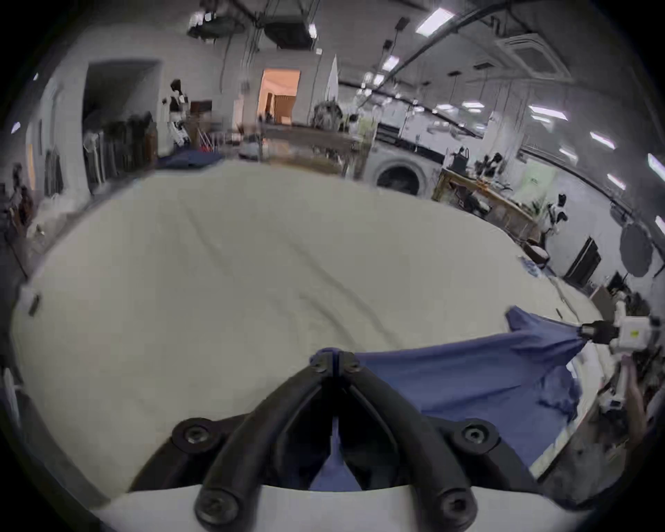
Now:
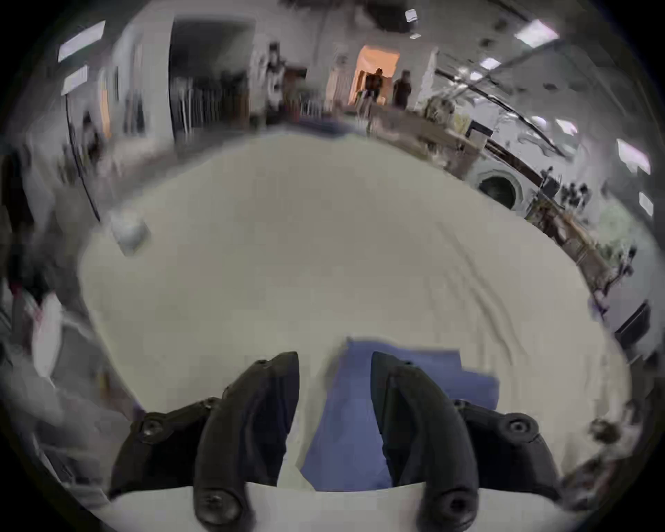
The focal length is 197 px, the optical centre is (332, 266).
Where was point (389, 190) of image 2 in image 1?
[239, 212]
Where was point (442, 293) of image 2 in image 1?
[272, 316]
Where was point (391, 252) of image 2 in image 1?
[216, 282]
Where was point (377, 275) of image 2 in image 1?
[194, 312]
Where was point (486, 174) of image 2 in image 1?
[382, 167]
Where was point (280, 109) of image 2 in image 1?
[186, 147]
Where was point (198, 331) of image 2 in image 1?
out of view
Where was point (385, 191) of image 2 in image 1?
[233, 214]
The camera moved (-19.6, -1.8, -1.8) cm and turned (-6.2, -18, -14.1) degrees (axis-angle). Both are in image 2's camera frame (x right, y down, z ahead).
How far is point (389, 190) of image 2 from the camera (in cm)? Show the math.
Match in image 1: (239, 212)
Lens distortion: too large to triangulate
Estimated depth ~ 49.0 cm
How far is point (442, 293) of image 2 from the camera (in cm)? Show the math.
Match in image 1: (272, 316)
Lens distortion: too large to triangulate
Estimated depth ~ 30.2 cm
